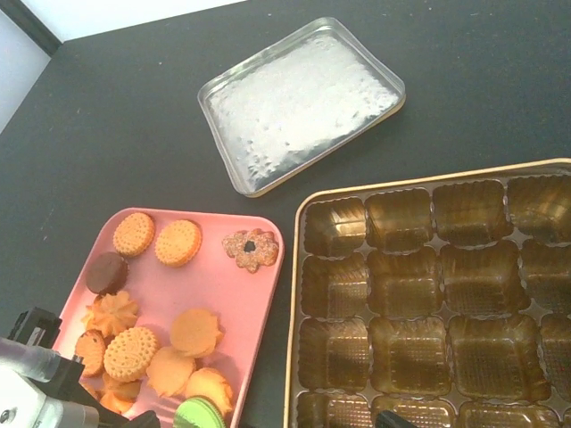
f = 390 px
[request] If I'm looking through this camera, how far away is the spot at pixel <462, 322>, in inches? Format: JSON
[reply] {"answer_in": 9.1}
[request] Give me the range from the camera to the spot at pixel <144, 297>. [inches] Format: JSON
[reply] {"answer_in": 14.1}
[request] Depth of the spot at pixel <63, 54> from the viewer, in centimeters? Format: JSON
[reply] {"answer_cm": 71.3}
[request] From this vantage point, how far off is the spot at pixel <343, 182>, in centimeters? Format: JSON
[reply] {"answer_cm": 34.6}
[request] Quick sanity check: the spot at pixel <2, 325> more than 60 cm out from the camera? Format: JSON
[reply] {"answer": false}
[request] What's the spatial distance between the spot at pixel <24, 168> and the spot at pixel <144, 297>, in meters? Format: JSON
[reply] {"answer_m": 0.365}
